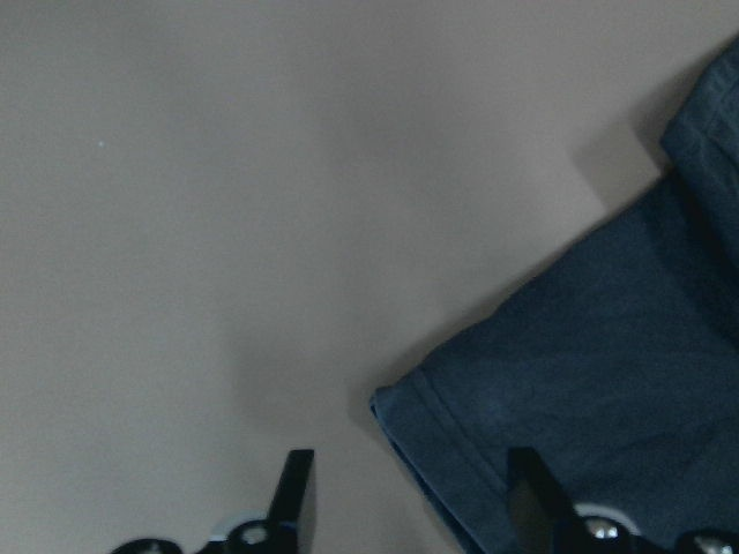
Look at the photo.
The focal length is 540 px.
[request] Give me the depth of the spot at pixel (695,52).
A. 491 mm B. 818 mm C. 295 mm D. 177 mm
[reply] C
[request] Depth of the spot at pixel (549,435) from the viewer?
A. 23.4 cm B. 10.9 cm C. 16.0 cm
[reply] A
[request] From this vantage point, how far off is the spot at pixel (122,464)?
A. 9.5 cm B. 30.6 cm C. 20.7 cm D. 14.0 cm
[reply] C
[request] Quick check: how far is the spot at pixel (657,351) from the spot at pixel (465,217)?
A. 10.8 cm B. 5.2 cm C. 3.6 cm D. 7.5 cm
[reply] A
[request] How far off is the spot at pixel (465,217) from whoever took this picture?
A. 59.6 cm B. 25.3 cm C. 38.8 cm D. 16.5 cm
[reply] B
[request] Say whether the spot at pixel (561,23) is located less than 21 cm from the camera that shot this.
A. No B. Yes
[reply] A
